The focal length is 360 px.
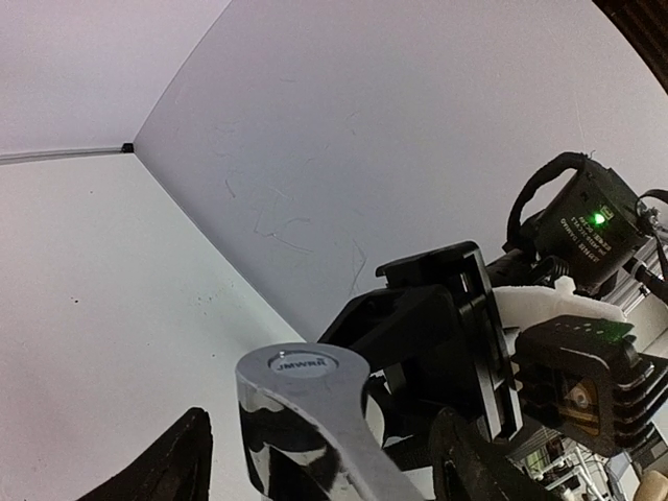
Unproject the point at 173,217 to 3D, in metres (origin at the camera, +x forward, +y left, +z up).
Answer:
(0.731, 0.331, 0.059)

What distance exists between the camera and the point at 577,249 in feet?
0.498

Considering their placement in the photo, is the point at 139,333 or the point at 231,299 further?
the point at 231,299

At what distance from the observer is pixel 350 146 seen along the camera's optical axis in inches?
26.81

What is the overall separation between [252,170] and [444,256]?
2.132 feet

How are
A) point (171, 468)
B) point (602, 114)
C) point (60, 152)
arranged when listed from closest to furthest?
point (171, 468) < point (602, 114) < point (60, 152)

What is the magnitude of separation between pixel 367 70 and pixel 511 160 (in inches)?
12.87

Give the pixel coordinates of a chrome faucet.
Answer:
(312, 403)

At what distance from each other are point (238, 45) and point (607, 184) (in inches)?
30.09

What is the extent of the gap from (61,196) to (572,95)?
97.2 centimetres

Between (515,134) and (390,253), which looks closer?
(515,134)

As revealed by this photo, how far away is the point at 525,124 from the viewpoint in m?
0.574

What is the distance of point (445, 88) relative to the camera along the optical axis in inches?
23.72

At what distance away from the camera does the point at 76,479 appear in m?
0.259

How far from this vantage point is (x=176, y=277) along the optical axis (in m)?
0.617

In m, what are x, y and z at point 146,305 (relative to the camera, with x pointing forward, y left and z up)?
(0.517, 0.286, -0.098)

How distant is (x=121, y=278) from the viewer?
0.514 meters

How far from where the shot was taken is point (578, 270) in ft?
0.507
